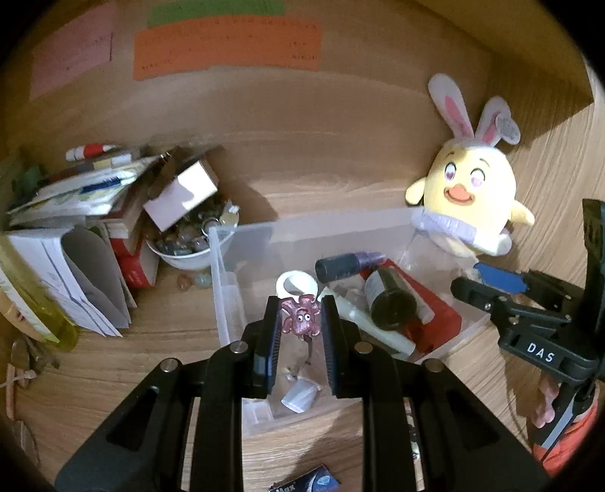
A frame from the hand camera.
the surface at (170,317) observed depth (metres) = 0.203
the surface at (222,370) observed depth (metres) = 0.063
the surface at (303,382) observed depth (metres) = 0.155
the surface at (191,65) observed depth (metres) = 0.167
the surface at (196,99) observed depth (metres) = 0.196
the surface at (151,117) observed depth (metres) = 0.189
